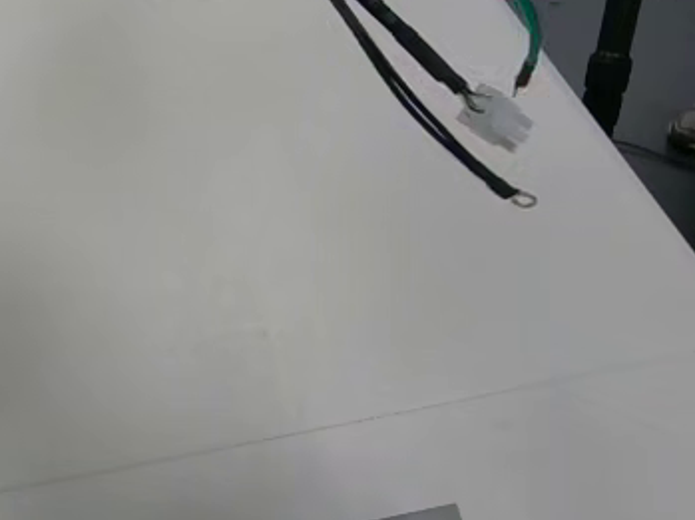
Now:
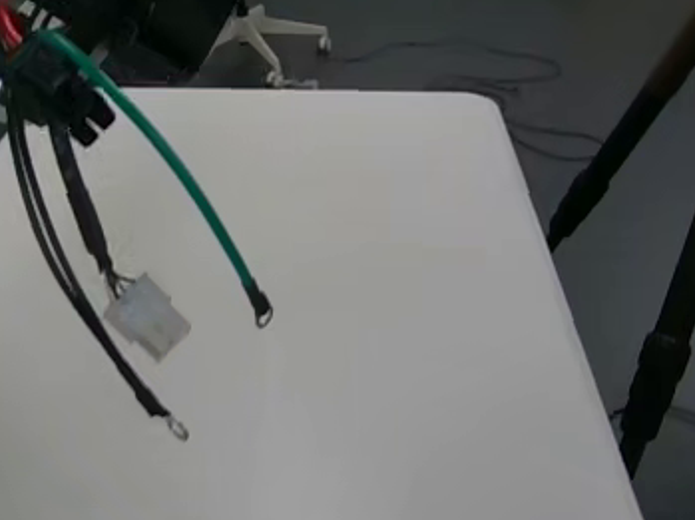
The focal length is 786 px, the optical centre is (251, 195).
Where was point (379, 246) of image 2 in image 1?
[333, 20]
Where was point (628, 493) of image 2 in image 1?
[638, 179]
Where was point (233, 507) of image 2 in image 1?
[283, 284]
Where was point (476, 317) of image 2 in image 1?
[451, 63]
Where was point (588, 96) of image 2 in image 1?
out of view
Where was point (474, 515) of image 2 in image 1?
[510, 231]
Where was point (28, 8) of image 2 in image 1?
moved
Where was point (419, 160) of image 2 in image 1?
out of view
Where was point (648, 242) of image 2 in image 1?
out of view
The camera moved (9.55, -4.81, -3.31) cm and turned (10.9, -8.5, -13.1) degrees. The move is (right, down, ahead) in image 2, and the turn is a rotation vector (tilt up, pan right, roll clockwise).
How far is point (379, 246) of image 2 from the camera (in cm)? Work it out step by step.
Match in image 1: (333, 20)
Lens distortion: small
Corrected for the turn = (333, 20) rotated by (-10.9, 8.5, 13.1) degrees = (471, 205)
Shift in x = 471 - 379 = 92 px
Pixels from centre = 471 - 251 = 220 px
Depth = (focal length × move right - pixels from centre × move ahead) / shift = (786 × 9.55 - 220 × (-3.31)) / 92 = (7506.3 - (-728.2)) / 92 = 8234.5 / 92 = 89.5 cm
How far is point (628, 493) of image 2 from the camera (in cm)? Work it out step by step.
Match in image 1: (638, 179)
Lens distortion: small
Corrected for the turn = (638, 179) rotated by (-10.9, 8.5, 13.1) degrees = (782, 448)
Shift in x = 782 - 628 = 154 px
Pixels from centre = 782 - 251 = 531 px
Depth = (focal length × move right - pixels from centre × move ahead) / shift = (786 × 9.55 - 531 × (-3.31)) / 154 = (7506.3 - (-1757.61)) / 154 = 9263.91 / 154 = 60.2 cm
